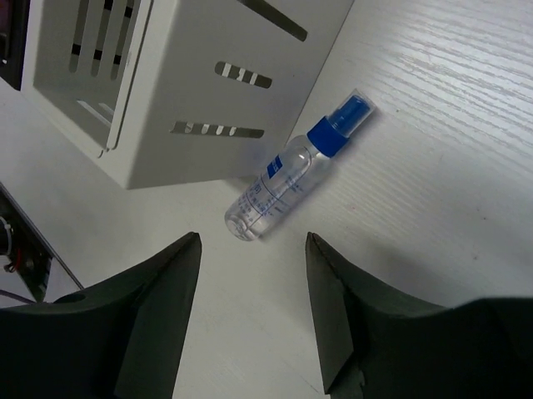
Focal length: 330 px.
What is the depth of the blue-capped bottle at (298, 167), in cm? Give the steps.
Actual size ~ 13.2 cm
Endpoints: (233, 233), (367, 99)
Size in the image = sqrt((367 - 233)**2 + (233 - 99)**2) = 190 px
Depth = focal length * actual size / size in the image = 330 * 13.2 / 190 = 22.9 cm
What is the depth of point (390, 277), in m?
0.21
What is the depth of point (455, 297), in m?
0.19
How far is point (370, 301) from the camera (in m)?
0.07
